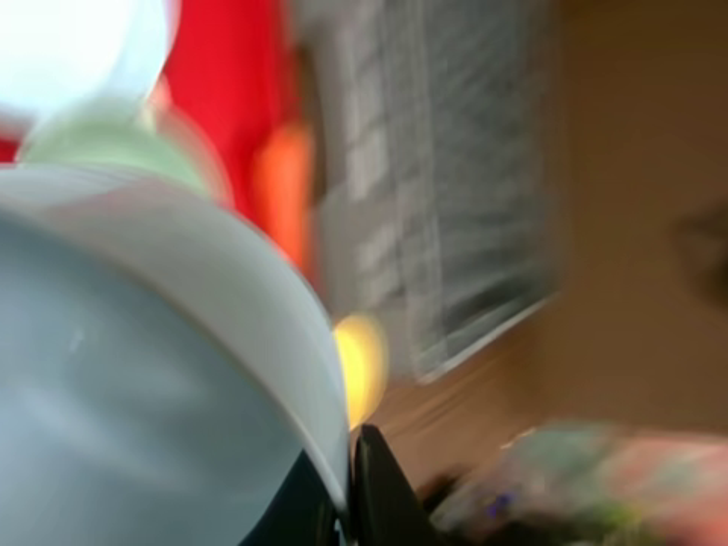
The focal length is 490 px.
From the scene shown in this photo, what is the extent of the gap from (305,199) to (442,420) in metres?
0.342

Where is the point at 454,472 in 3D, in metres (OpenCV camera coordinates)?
(0.112, 0.249, 0.616)

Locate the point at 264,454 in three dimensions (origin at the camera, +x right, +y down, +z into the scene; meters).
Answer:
(-0.027, 0.049, 0.131)

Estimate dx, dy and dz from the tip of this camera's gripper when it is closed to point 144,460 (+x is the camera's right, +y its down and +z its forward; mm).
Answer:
(-59, 19, 42)

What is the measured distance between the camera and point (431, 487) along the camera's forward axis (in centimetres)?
56.8

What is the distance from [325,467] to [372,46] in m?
0.420

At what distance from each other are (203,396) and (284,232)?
0.790ft

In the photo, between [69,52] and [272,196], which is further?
[272,196]

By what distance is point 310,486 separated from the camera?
68mm

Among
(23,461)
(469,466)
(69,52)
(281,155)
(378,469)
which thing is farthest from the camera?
(469,466)

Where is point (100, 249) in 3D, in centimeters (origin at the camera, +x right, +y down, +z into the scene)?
(-3.7, -0.3, 6.7)

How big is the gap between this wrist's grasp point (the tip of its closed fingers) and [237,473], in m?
0.054

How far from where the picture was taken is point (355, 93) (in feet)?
1.430

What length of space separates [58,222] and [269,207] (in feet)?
0.980

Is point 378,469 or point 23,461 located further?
point 23,461

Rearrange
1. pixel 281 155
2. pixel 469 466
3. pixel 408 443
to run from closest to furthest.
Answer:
pixel 281 155 → pixel 408 443 → pixel 469 466

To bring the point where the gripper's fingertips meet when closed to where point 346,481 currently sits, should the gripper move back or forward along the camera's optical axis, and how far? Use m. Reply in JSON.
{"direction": "back", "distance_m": 0.021}

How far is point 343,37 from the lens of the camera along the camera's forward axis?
42.7cm

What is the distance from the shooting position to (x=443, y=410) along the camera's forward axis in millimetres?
593

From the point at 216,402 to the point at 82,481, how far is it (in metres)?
0.042

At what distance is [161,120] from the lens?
0.294 metres

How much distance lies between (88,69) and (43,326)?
7.53 inches

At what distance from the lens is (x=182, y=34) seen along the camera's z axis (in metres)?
0.306

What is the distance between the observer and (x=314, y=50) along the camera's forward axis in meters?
0.403

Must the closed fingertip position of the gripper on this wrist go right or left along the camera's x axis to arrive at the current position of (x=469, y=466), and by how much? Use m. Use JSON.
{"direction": "right", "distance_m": 0.143}

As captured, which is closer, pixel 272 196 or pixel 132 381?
pixel 132 381

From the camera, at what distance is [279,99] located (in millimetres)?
373
